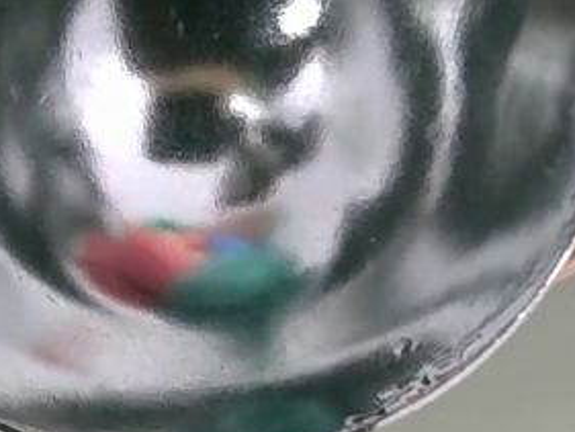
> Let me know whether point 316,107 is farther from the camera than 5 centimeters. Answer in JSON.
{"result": true}
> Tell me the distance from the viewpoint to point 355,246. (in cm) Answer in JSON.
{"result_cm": 8.0}
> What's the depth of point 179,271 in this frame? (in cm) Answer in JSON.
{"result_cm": 7.9}
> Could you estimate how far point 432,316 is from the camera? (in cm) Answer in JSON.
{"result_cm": 8.6}
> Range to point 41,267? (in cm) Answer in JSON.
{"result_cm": 7.8}
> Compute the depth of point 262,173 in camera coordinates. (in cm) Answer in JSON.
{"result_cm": 7.7}
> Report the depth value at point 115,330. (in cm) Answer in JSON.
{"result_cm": 8.1}
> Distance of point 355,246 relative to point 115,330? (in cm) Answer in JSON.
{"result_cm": 2.6}
